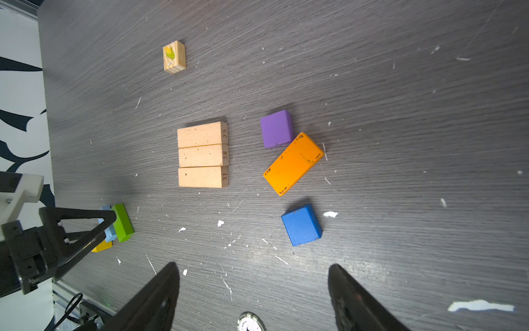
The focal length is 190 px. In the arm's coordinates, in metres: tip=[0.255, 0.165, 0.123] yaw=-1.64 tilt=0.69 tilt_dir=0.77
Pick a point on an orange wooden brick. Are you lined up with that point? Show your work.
Orange wooden brick: at (302, 154)
Where the gripper would land if it went straight down: (304, 221)
Gap right in the picture ≈ -0.002 m
Gap up in the picture ≈ 0.059 m
Picture right, in the arm's axes = (cos(yaw), sin(yaw)) = (cos(-1.64), sin(-1.64)) = (-0.069, -0.998)
Picture up, in the arm's axes = (-sin(yaw), cos(yaw)) = (0.998, -0.069)
Move = gap right × picture right + gap up × picture up = -0.002 × (-0.069, -0.998) + 0.059 × (0.998, -0.069) = (0.059, -0.002) m
Target = tip + move = (0.255, 0.165) + (0.059, -0.002) = (0.314, 0.163) m
Length of the move = √(0.059² + (-0.002)²) = 0.059 m
Lined up (within 0.02 m)? 0.059 ≥ 0.02, so no
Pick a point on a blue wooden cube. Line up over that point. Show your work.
Blue wooden cube: at (302, 225)
Where the gripper would land if it went straight down: (304, 221)
Gap right in the picture ≈ -0.003 m
Gap up in the picture ≈ -0.005 m
Picture right, in the arm's axes = (cos(yaw), sin(yaw)) = (cos(-1.64), sin(-1.64)) = (-0.069, -0.998)
Picture up, in the arm's axes = (-sin(yaw), cos(yaw)) = (0.998, -0.069)
Move = gap right × picture right + gap up × picture up = -0.003 × (-0.069, -0.998) + (-0.005) × (0.998, -0.069) = (-0.005, 0.003) m
Target = tip + move = (0.255, 0.165) + (-0.005, 0.003) = (0.250, 0.168) m
Length of the move = √((-0.005)² + 0.003²) = 0.006 m
Lined up before moving (within 0.02 m)? 0.006 < 0.02, so yes
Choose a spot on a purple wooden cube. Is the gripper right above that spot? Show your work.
Purple wooden cube: at (276, 123)
Where the gripper would land if it went straight down: (304, 221)
Gap right in the picture ≈ -0.028 m
Gap up in the picture ≈ 0.089 m
Picture right, in the arm's axes = (cos(yaw), sin(yaw)) = (cos(-1.64), sin(-1.64)) = (-0.069, -0.998)
Picture up, in the arm's axes = (-sin(yaw), cos(yaw)) = (0.998, -0.069)
Move = gap right × picture right + gap up × picture up = -0.028 × (-0.069, -0.998) + 0.089 × (0.998, -0.069) = (0.091, 0.022) m
Target = tip + move = (0.255, 0.165) + (0.091, 0.022) = (0.346, 0.187) m
Length of the move = √(0.091² + 0.022²) = 0.094 m
Lined up (within 0.02 m)? 0.094 ≥ 0.02, so no
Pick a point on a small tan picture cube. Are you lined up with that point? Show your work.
Small tan picture cube: at (175, 50)
Where the gripper would land if it went straight down: (304, 221)
Gap right in the picture ≈ -0.172 m
Gap up in the picture ≈ 0.195 m
Picture right, in the arm's axes = (cos(yaw), sin(yaw)) = (cos(-1.64), sin(-1.64)) = (-0.069, -0.998)
Picture up, in the arm's axes = (-sin(yaw), cos(yaw)) = (0.998, -0.069)
Move = gap right × picture right + gap up × picture up = -0.172 × (-0.069, -0.998) + 0.195 × (0.998, -0.069) = (0.206, 0.158) m
Target = tip + move = (0.255, 0.165) + (0.206, 0.158) = (0.461, 0.323) m
Length of the move = √(0.206² + 0.158²) = 0.260 m
Lined up (within 0.02 m)? 0.260 ≥ 0.02, so no
